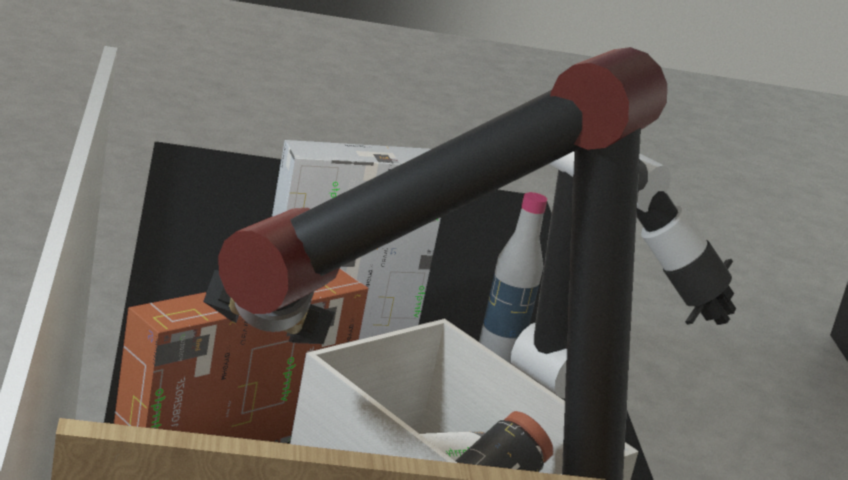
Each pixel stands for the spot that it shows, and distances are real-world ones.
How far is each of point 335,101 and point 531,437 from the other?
3860mm

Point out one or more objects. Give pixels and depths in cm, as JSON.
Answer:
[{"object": "jar", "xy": [511, 445], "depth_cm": 161.5}]

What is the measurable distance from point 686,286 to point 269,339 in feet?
2.011

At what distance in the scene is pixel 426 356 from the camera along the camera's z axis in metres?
1.826

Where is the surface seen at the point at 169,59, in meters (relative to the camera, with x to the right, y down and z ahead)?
(-0.867, -0.615, 5.478)

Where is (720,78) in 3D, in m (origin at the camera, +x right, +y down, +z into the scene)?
(1.200, -0.654, 6.504)

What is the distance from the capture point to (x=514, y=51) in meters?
6.312

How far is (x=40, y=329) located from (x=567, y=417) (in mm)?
636

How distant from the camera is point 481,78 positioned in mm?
5926

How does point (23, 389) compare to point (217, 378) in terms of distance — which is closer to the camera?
point (23, 389)

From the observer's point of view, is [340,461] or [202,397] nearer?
[340,461]

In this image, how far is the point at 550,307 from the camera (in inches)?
71.62

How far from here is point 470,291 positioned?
231.0 cm

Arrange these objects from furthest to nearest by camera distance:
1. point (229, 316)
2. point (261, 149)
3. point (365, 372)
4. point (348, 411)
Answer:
point (261, 149) → point (365, 372) → point (348, 411) → point (229, 316)

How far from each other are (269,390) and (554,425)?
1.061 ft

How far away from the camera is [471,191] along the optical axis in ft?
4.162

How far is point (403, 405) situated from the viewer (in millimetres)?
1837

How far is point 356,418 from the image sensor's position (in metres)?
1.651
